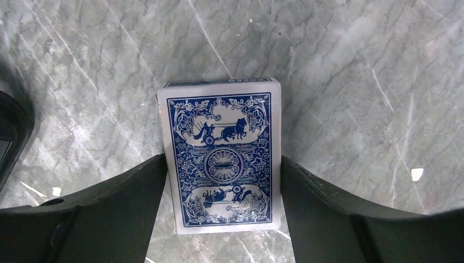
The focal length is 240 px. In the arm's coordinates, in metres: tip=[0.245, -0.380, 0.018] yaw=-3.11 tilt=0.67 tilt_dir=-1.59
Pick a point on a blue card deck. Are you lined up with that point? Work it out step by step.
Blue card deck: at (219, 116)
Where the gripper would land if lowered vertically: (221, 160)
Offset right in the picture ≈ -0.001 m
Offset up in the picture ≈ 0.030 m
Picture right, in the arm's axes = (cos(yaw), sin(yaw)) = (cos(-3.11), sin(-3.11)) = (-1.000, -0.032)
Picture up, in the arm's axes = (-sin(yaw), cos(yaw)) = (0.032, -1.000)
Move = offset right × picture right + offset up × picture up = -0.001 × (-1.000, -0.032) + 0.030 × (0.032, -1.000) = (0.002, -0.030) m
Goal = tip + move = (0.245, -0.380) + (0.002, -0.030) = (0.247, -0.410) m
Distance to move = √(0.002² + (-0.030)²) = 0.030 m
Lined up (within 0.02 m)? 0.030 ≥ 0.02, so no
